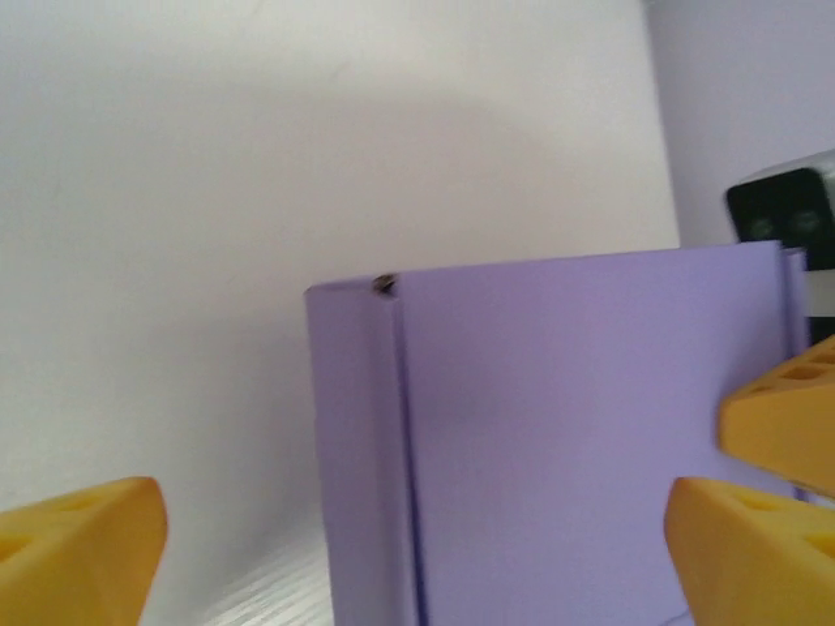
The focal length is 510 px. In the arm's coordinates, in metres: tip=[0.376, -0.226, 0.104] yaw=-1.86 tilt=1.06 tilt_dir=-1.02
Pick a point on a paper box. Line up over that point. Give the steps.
Paper box: at (560, 431)
Spot straight below the gripper: (397, 500)
Gap right in the image ≈ 0.036 m
Gap up in the image ≈ 0.013 m
Image right, in the arm's axes = (cos(yaw), sin(yaw)) = (cos(-1.86), sin(-1.86)) = (-0.285, -0.958)
Image up, in the arm's axes = (-sin(yaw), cos(yaw)) = (0.958, -0.285)
Move = gap right · image right + gap up · image up = 0.036 · (-0.285, -0.958) + 0.013 · (0.958, -0.285) = (0.002, -0.038) m
Goal = tip + move = (0.376, -0.226) + (0.002, -0.038) = (0.378, -0.264) m
Distance to move = √(0.002² + (-0.038)²) = 0.038 m
Lined up before moving (within 0.02 m)? 0.038 ≥ 0.02, so no
